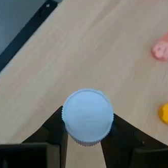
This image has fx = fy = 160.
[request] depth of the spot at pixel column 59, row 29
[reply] 18.7 centimeters
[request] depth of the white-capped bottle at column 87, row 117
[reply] 8.4 centimeters
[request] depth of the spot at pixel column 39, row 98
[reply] 16.0 centimeters
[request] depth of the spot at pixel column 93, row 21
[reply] 19.7 centimeters
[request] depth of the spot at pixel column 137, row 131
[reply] 7.2 centimeters
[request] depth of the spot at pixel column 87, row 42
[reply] 18.6 centimeters
